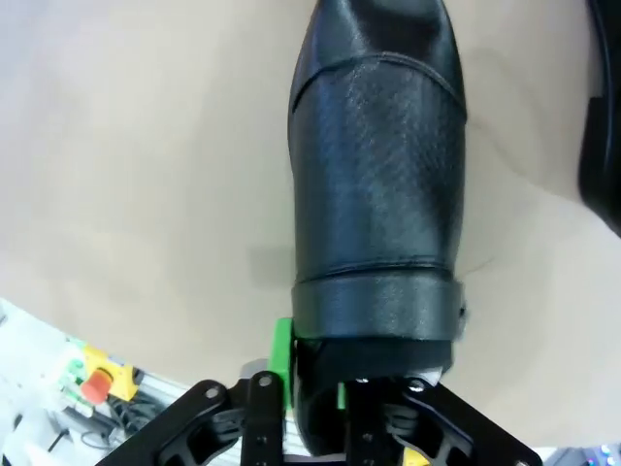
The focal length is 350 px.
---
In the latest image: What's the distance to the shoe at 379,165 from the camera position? 11.2cm.
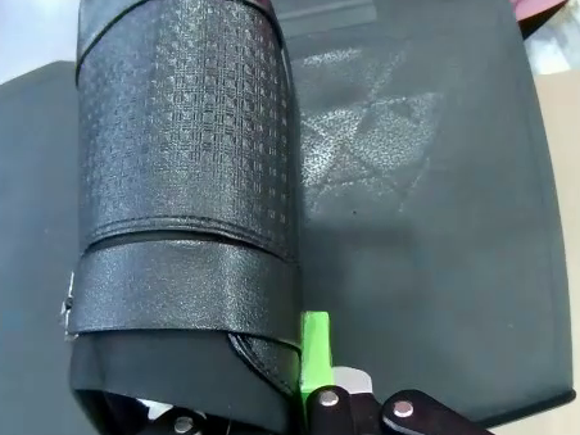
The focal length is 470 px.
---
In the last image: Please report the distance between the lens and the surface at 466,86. 21.5cm.
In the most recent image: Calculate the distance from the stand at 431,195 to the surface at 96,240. 16.5cm.
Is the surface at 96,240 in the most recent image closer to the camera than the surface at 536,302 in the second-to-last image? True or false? True.
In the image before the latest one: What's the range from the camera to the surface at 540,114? 16.8cm.
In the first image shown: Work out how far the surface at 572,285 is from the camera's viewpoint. 20.8cm.
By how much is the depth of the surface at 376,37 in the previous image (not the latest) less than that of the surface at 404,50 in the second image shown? 9.9cm.
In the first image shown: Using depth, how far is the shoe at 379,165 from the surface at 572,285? 20.4cm.
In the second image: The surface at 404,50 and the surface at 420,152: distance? 5.1cm.
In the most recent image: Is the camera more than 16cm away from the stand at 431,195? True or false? True.
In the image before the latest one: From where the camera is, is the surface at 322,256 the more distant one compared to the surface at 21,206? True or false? False.
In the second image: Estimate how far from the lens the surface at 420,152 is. 21.9cm.
